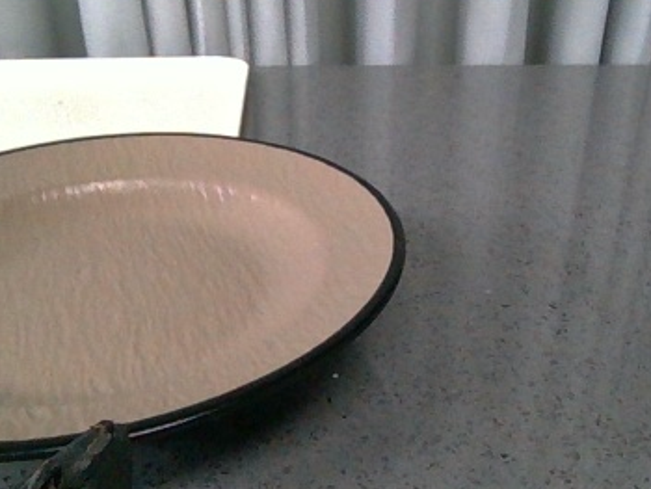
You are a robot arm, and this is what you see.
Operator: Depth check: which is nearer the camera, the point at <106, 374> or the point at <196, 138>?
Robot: I'd say the point at <106, 374>.
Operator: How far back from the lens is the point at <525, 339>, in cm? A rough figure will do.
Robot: About 30 cm from the camera.
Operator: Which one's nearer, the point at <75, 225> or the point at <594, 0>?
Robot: Closer: the point at <75, 225>
